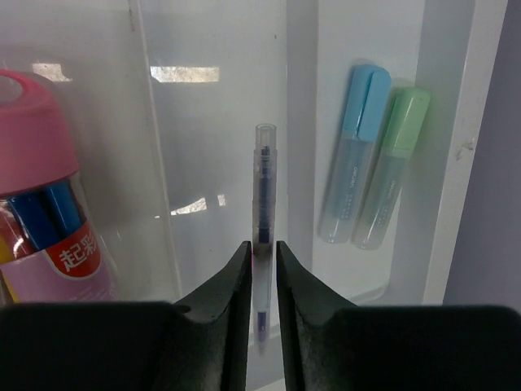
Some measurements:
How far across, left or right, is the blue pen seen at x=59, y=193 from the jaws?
left 3.2 inches
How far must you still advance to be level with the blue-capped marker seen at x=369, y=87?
3.7 inches
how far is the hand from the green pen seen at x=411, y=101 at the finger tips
5.6 inches
